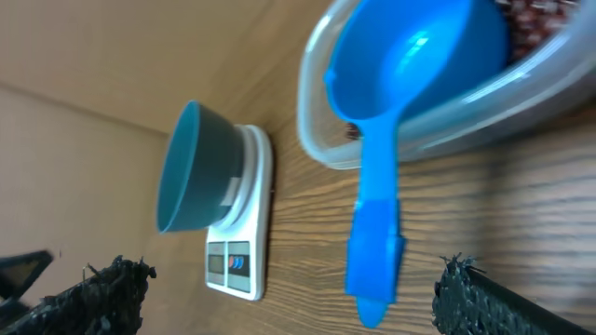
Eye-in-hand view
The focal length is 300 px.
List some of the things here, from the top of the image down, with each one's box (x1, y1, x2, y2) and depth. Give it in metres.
1. clear plastic container: [297, 0, 596, 169], 0.090 m
2. blue plastic scoop: [324, 0, 508, 328], 0.191 m
3. dark green bowl: [156, 100, 243, 233], 0.312 m
4. white digital kitchen scale: [205, 126, 273, 301], 0.365 m

